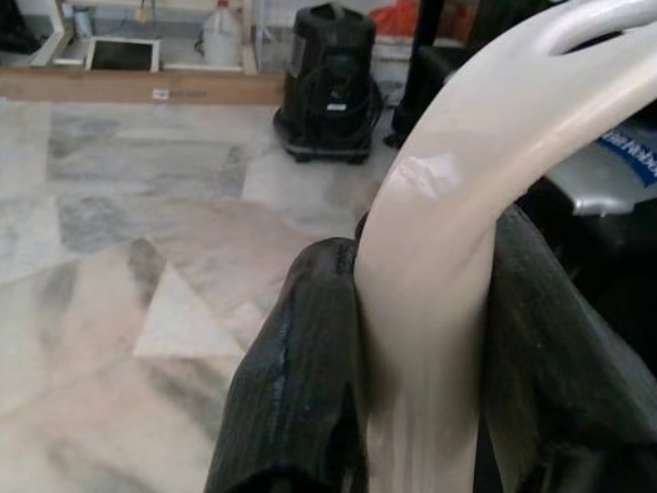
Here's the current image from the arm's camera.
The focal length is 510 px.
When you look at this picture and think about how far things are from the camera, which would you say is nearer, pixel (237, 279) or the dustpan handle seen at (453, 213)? the dustpan handle seen at (453, 213)
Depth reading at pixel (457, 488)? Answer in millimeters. 93 mm
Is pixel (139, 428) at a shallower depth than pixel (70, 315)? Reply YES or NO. YES
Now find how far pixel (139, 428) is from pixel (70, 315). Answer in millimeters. 283 mm
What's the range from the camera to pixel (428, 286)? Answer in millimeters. 66 mm
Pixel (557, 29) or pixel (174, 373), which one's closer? pixel (557, 29)
